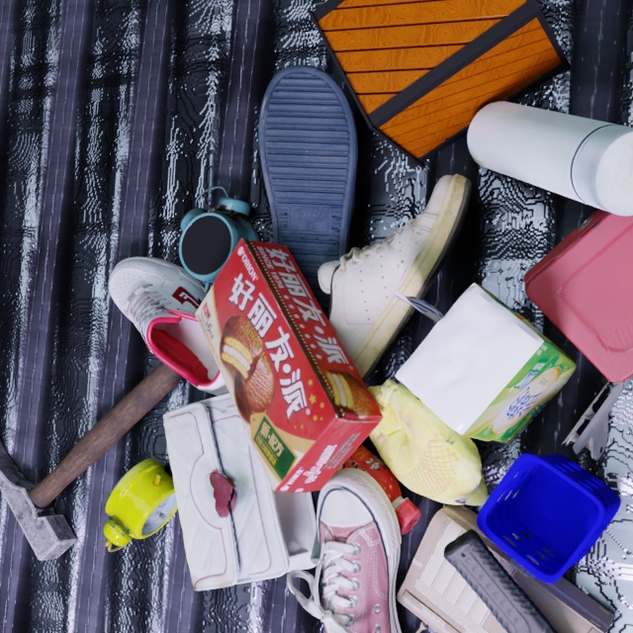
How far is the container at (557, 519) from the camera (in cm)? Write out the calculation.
Edges: (580, 466), (512, 560)
Physical size across the view ≈ 10.3 cm
Size in the image = √((580 − 512)² + (560 − 466)²) = 116 px
Focal length ≈ 910 px
Distance = focal length × physical size / size in the image = 910 × 10.3 / 116 = 80.8 cm
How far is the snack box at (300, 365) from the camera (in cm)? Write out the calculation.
Edges: (230, 254), (337, 471)
Physical size across the view ≈ 23.7 cm
Size in the image = √((337 − 230)² + (471 − 254)²) = 242 px
Distance = focal length × physical size / size in the image = 910 × 23.7 / 242 = 89.1 cm
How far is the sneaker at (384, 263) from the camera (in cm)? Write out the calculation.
Edges: (464, 175), (343, 344)
Physical size across the view ≈ 20.7 cm
Size in the image = √((464 − 343)² + (344 − 175)²) = 208 px
Distance = focal length × physical size / size in the image = 910 × 20.7 / 208 = 90.6 cm
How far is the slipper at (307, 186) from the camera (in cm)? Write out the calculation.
Edges: (307, 65), (307, 279)
Physical size across the view ≈ 22.6 cm
Size in the image = 279 − 65 = 214 px
Distance = focal length × physical size / size in the image = 910 × 22.6 / 214 = 96.1 cm
